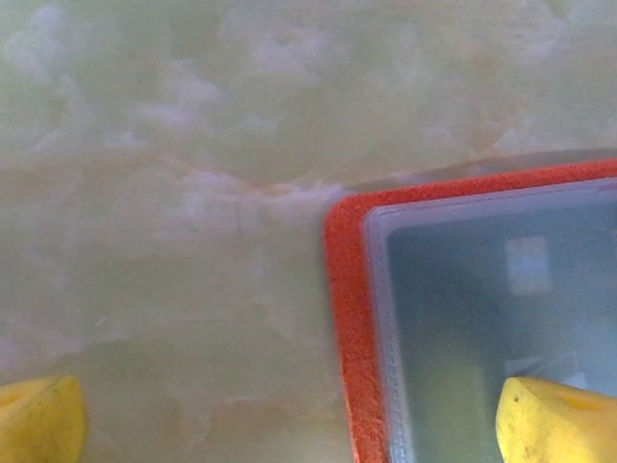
<question>Give me the depth of the spot at (286, 33). Measure in centimeters. Return JSON.</question>
<answer>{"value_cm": 10.4}</answer>
<question>In this image, is the spot at (67, 0) over 20 centimetres away from the camera? Return JSON.</question>
<answer>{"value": false}</answer>
<question>How much distance lies between the spot at (289, 37) and the spot at (23, 42), point to point? Measure in centimeters. Return JSON.</question>
<answer>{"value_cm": 5.3}</answer>
<question>The spot at (423, 152) is how far from the camera? Measure in centimeters. Return JSON.</question>
<answer>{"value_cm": 10.7}</answer>
